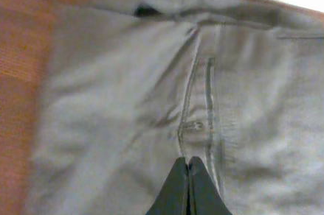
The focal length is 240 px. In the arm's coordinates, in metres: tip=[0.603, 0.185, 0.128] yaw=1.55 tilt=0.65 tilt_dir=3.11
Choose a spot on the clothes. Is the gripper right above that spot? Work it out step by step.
Clothes: pixel (125, 99)
Spot straight below the gripper: (188, 147)
Gap right in the picture ≈ -0.062 m
Gap up in the picture ≈ 0.045 m
Picture right, in the arm's axes = (cos(yaw), sin(yaw)) = (cos(1.55), sin(1.55)) = (0.021, 1.000)
Picture up, in the arm's axes = (-sin(yaw), cos(yaw)) = (-1.000, 0.021)
Move = gap right · picture right + gap up · picture up = -0.062 · (0.021, 1.000) + 0.045 · (-1.000, 0.021) = (-0.046, -0.061) m
Target = tip + move = (0.603, 0.185) + (-0.046, -0.061) = (0.557, 0.124) m
Distance to move = √((-0.046)² + (-0.061)²) = 0.076 m
Lined up (within 0.02 m)? 0.076 ≥ 0.02, so no
